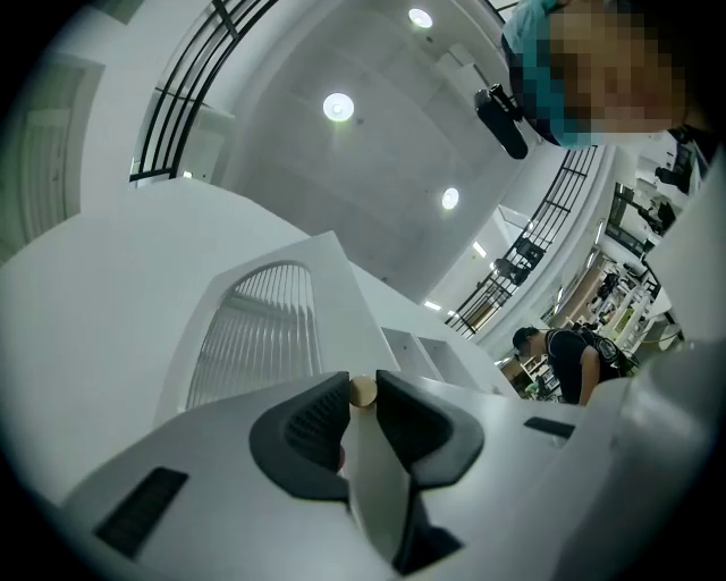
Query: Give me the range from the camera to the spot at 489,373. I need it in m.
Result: 1.489m
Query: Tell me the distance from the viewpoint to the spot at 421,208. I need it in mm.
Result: 4361mm
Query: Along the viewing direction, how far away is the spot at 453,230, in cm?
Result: 494.0cm
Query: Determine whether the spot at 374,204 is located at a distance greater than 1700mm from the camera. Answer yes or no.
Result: yes
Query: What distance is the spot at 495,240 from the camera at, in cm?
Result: 500.2cm
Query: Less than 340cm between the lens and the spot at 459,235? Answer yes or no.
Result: no
